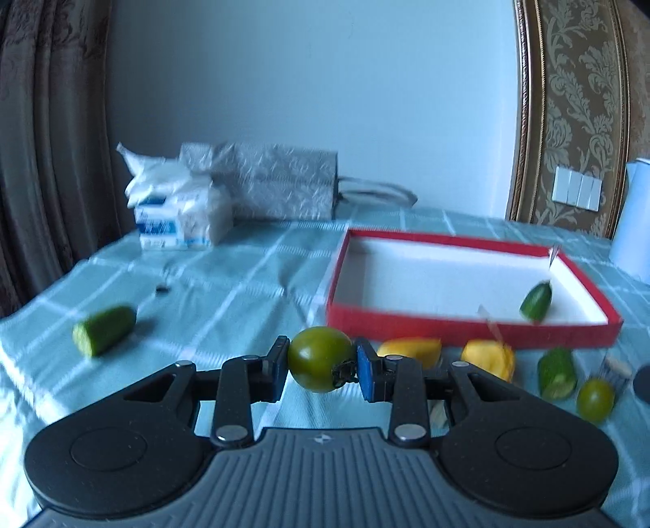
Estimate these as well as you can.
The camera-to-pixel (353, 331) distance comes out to 23.9 centimetres.
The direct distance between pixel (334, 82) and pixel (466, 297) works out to 63.3 centimetres.
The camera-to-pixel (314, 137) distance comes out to 73.7 centimetres.
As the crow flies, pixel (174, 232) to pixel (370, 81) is 58.8 centimetres.
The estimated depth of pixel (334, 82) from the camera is 66.3 centimetres.
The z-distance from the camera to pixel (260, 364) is 10.5 centimetres.
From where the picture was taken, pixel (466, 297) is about 30.3 centimetres away.
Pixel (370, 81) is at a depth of 64.5 centimetres.
